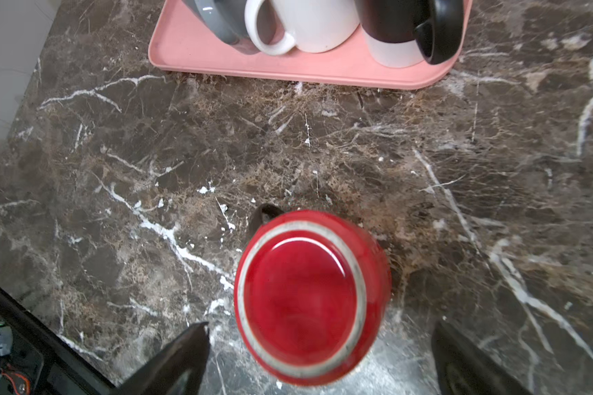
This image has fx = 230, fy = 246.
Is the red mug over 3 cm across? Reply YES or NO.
YES
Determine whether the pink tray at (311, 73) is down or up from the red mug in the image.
Up
